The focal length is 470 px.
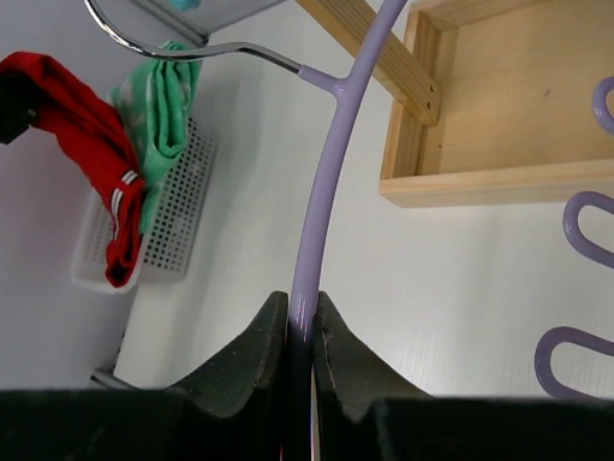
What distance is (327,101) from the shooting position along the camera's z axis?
672mm

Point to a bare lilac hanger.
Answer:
(329, 182)

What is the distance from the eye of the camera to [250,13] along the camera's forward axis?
924mm

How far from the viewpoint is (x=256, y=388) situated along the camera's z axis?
0.074 m

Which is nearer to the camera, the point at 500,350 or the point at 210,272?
the point at 500,350

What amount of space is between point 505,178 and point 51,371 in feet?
2.751

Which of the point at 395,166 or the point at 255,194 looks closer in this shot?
the point at 395,166

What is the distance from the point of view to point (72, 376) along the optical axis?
88.3 centimetres

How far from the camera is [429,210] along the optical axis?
50.6 centimetres

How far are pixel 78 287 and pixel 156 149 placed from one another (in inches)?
15.22

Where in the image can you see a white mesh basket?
[168,218]

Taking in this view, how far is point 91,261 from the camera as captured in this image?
87.5cm

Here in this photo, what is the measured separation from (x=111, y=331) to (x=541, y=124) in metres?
0.837

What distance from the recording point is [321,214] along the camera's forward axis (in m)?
0.118

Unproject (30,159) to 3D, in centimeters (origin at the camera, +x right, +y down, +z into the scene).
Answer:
(-48.6, -12.5, 82.5)

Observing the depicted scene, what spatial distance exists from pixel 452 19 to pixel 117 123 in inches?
18.01

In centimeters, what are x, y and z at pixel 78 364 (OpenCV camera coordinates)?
(-43.4, 25.4, 89.1)

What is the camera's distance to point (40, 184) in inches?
33.00

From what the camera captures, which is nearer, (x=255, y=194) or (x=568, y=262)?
(x=568, y=262)
